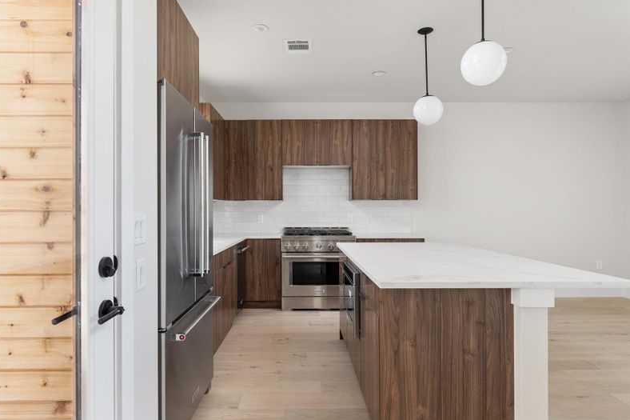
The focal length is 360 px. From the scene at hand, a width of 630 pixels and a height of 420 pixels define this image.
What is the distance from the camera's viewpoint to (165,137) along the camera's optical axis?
174 cm

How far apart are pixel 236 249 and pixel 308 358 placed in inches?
60.7

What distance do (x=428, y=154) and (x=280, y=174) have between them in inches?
86.7

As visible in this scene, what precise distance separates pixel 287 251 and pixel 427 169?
2399 mm

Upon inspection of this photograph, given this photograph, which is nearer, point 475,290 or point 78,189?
point 78,189

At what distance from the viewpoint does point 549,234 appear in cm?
535

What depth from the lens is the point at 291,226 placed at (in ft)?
17.2

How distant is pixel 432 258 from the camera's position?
7.62 ft

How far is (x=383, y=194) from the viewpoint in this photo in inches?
192

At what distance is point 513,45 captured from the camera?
11.3 ft

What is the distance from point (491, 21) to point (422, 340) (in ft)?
8.84

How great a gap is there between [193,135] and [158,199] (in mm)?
499

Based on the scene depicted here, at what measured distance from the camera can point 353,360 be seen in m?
2.68

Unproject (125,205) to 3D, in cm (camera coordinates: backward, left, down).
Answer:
(-130, 67, -2)

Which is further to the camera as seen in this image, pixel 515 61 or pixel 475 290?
pixel 515 61

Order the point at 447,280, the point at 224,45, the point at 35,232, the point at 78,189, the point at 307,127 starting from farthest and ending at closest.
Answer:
the point at 307,127, the point at 224,45, the point at 447,280, the point at 78,189, the point at 35,232

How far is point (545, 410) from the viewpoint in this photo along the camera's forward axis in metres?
1.68

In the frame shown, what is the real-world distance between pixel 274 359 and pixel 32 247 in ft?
8.14

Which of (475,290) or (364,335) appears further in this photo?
(364,335)

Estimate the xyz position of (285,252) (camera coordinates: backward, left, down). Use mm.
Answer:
(-4645, 371, 538)

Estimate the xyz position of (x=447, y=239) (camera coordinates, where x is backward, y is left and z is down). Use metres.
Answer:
(-5.35, -1.94, 0.43)

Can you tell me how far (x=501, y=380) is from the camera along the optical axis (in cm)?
175

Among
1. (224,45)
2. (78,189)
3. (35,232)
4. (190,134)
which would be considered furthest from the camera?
(224,45)
